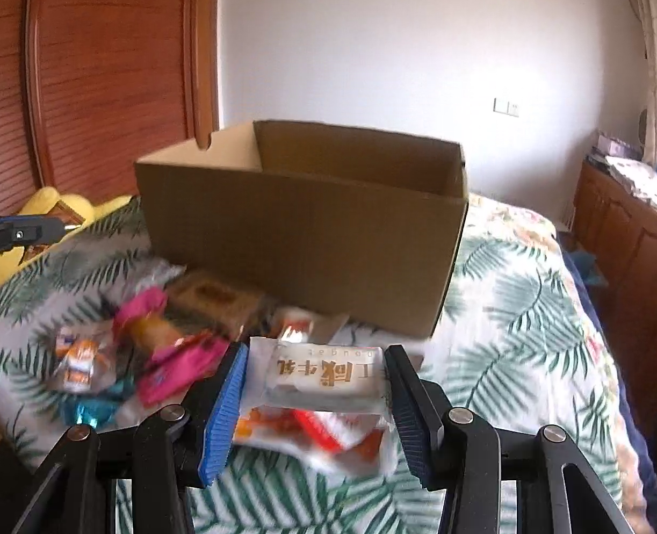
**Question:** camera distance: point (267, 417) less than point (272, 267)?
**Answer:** Yep.

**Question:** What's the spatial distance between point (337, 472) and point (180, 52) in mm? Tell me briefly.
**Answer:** Estimated: 1403 millimeters.

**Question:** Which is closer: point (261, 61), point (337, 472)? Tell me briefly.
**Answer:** Point (337, 472), it seems.

